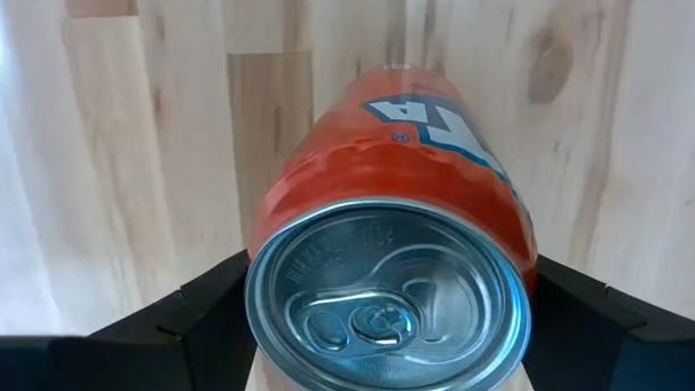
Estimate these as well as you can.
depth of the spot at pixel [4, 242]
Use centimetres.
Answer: ~23 centimetres
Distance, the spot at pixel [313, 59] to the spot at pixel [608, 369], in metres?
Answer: ~0.16 metres
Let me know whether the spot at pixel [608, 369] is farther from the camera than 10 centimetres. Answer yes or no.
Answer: no
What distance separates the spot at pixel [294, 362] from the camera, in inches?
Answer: ~3 inches
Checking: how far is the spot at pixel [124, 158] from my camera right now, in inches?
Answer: ~8 inches
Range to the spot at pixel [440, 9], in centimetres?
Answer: ~16 centimetres
